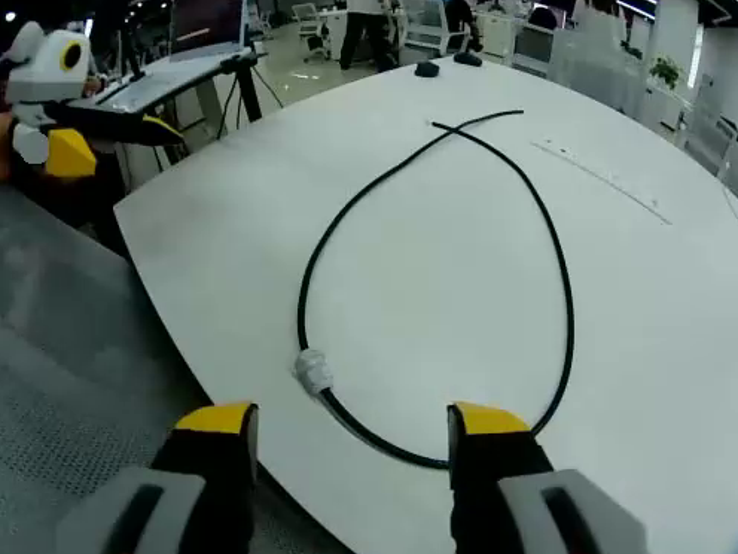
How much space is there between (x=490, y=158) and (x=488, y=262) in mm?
212

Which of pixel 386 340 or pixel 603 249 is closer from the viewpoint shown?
pixel 386 340

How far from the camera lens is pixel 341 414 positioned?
0.671ft

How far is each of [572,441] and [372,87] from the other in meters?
0.74

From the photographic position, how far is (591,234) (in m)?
0.31

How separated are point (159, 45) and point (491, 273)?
5.47 metres

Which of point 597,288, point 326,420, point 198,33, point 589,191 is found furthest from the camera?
point 198,33

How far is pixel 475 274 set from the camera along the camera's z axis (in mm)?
282

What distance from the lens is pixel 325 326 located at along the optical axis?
0.25 metres

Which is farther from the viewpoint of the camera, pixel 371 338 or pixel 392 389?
pixel 371 338

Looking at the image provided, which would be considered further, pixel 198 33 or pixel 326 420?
pixel 198 33

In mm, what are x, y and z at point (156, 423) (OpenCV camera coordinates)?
(-165, 117, 186)

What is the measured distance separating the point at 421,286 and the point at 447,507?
7.21 inches

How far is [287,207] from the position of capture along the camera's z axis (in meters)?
0.35

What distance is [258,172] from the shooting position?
0.41m

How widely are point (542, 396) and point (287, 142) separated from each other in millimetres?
484

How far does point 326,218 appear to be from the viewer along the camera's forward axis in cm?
33.8

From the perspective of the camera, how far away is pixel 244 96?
1.986ft

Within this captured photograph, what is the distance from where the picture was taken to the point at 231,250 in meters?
0.31

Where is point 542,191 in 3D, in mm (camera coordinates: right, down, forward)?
(232, -112, 362)

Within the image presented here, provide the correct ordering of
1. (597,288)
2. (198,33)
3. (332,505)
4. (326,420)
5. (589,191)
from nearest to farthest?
(332,505), (326,420), (597,288), (589,191), (198,33)

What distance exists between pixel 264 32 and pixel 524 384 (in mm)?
6810

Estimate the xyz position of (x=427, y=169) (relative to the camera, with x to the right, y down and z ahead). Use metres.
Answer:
(0.079, -0.143, 0.395)
